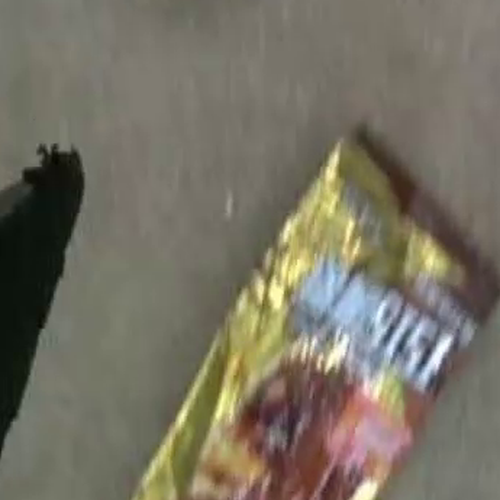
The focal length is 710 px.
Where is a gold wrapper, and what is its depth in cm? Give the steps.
Location: (300, 412)
Opposite edges: (195, 375), (381, 488)
Size in pixels = √((381 - 195)² + (488 - 375)²) = 218 px
Real size ≈ 7.0 cm
Depth = focal length · real size / size in pixels = 710 · 7.0 / 218 = 22.8 cm
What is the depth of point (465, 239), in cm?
25.1
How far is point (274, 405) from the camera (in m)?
0.234
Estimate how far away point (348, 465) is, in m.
0.239
